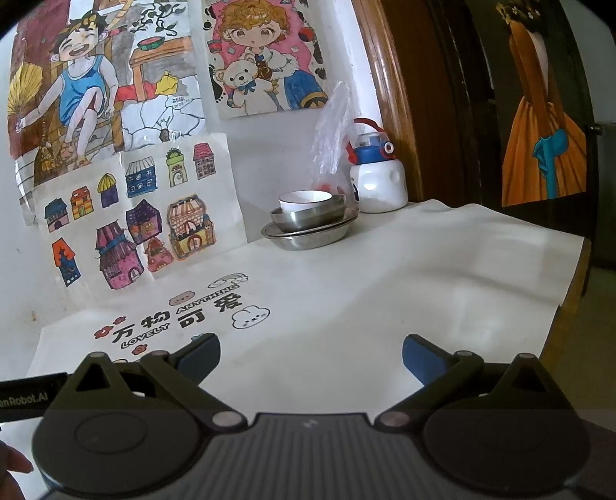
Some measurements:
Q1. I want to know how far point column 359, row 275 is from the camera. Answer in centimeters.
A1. Around 32 cm.

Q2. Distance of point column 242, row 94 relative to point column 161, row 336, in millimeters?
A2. Roughly 446 mm in a straight line.

